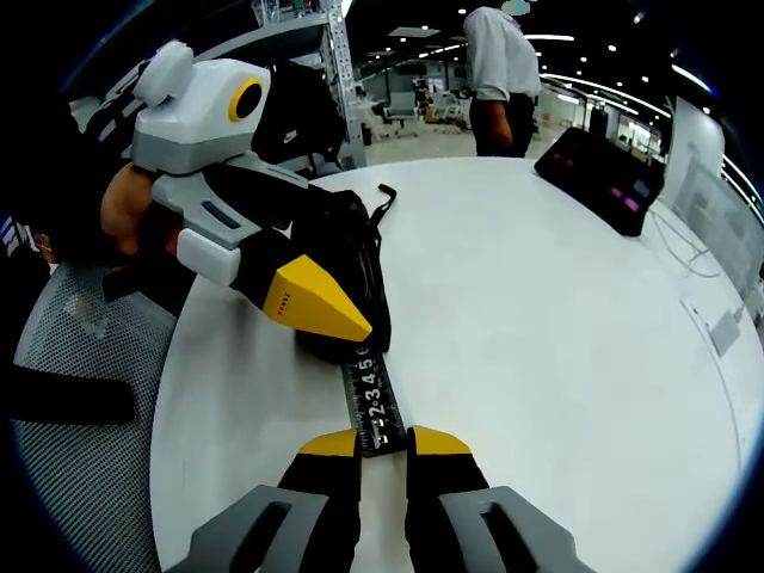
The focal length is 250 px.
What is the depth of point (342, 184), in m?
0.40
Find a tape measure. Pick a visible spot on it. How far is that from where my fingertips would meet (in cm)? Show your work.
Where the fingertips would meet: at (392, 419), depth ~ 12.5 cm
Tape measure: at (373, 406), depth ~ 11.6 cm
Ahead = object depth - fingertip depth = 11.6 - 12.5 = -0.9 cm
Right of the fingertips ~ -1.0 cm
Down from the fingertips ~ -1.2 cm
Total distance = sqrt(ahead**2 + right**2 + down**2) = sqrt((-0.9)**2 + (-1.0)**2 + (-1.2)**2) = 1.8 cm
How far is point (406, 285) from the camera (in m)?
0.21
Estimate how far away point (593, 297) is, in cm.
17.6
